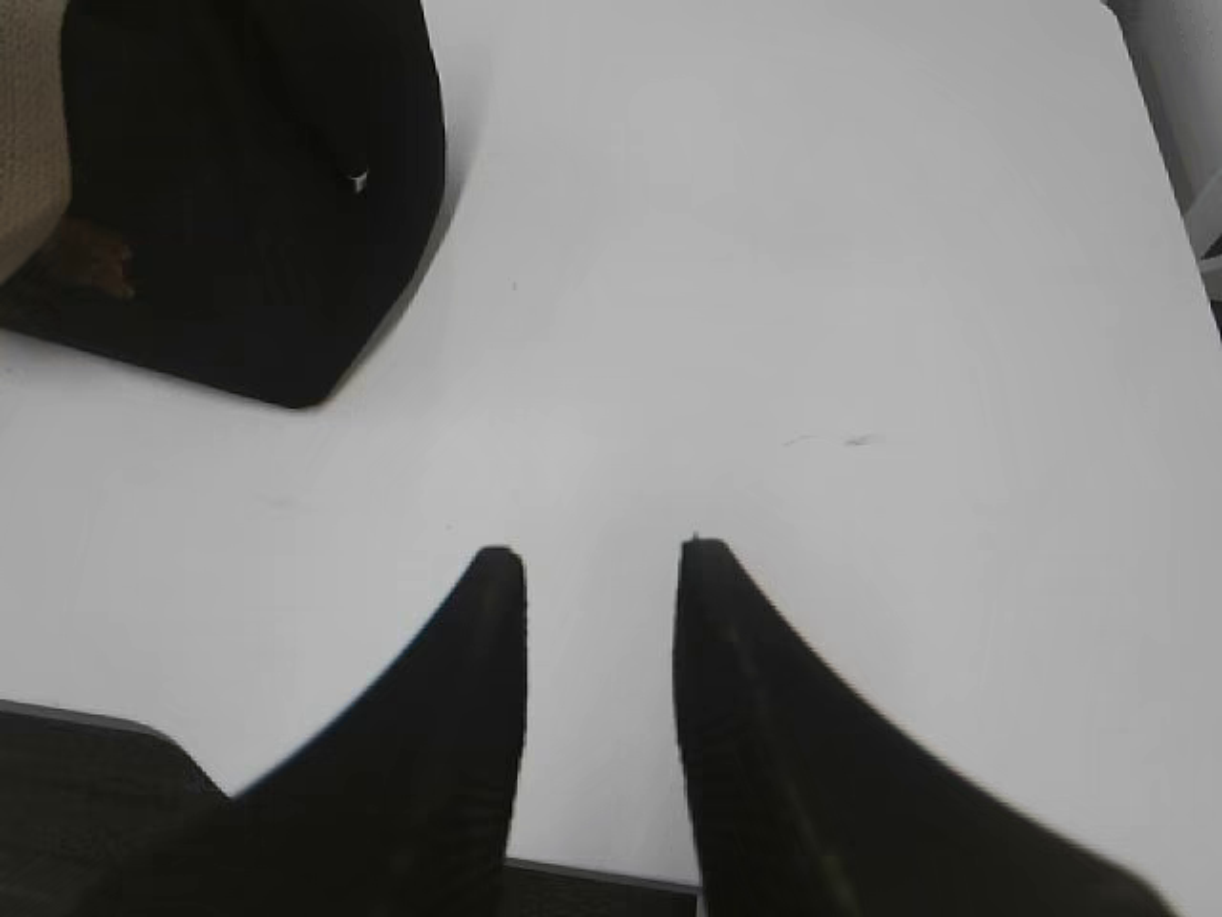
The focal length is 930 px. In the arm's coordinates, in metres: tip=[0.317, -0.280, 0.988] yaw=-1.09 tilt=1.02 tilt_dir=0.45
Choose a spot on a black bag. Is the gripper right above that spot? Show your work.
Black bag: at (251, 191)
Spot straight below the gripper: (560, 892)
Gap right in the image: about -0.115 m
Gap up in the image: about 0.212 m
Image right, in the arm's axes = (cos(yaw), sin(yaw)) = (cos(-1.09), sin(-1.09)) = (0.462, -0.887)
Image up, in the arm's axes = (-sin(yaw), cos(yaw)) = (0.887, 0.462)
Move = gap right * image right + gap up * image up = -0.115 * (0.462, -0.887) + 0.212 * (0.887, 0.462) = (0.135, 0.200) m
New position = tip + move = (0.317, -0.280) + (0.135, 0.200) = (0.452, -0.080) m
Distance to move = sqrt(0.135^2 + 0.200^2) = 0.241 m
Lined up (within 0.02 m)? 0.241 >= 0.02, so no
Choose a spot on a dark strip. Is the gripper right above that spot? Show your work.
Dark strip: at (594, 885)
Spot straight below the gripper: (560, 892)
Gap right in the image: about 0.011 m
Gap up in the image: about 0.002 m
Image right, in the arm's axes = (cos(yaw), sin(yaw)) = (cos(-1.09), sin(-1.09)) = (0.462, -0.887)
Image up, in the arm's axes = (-sin(yaw), cos(yaw)) = (0.887, 0.462)
Move = gap right * image right + gap up * image up = 0.011 * (0.462, -0.887) + 0.002 * (0.887, 0.462) = (0.007, -0.009) m
New position = tip + move = (0.317, -0.280) + (0.007, -0.009) = (0.324, -0.289) m
Distance to move = sqrt(0.007^2 + (-0.009)^2) = 0.011 m
Lined up (within 0.02 m)? 0.011 < 0.02, so yes
